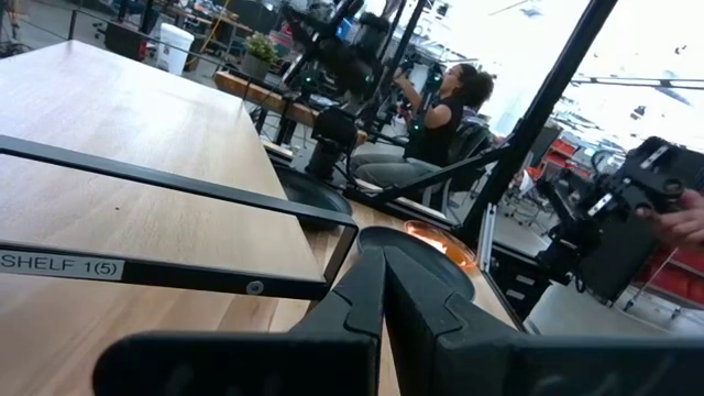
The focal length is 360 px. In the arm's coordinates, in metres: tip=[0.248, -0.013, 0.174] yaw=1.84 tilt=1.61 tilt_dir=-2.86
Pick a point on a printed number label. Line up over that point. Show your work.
Printed number label: pixel (28, 263)
Spot straight below the gripper: (324, 388)
Offset right in the image ≈ -0.110 m
Offset up in the image ≈ 0.010 m
Image right, in the arm's axes = (cos(yaw), sin(yaw)) = (cos(1.84), sin(1.84)) = (-0.266, 0.964)
Image up, in the arm's axes = (-sin(yaw), cos(yaw)) = (-0.964, -0.266)
Move = offset right × image right + offset up × image up = -0.110 × (-0.266, 0.964) + 0.010 × (-0.964, -0.266) = (0.020, -0.109) m
New position = tip + move = (0.248, -0.013) + (0.020, -0.109) = (0.268, -0.122) m
Length of the move = √(0.020² + (-0.109)²) = 0.111 m
Already lined up (within 0.02 m)? 0.111 ≥ 0.02, so no
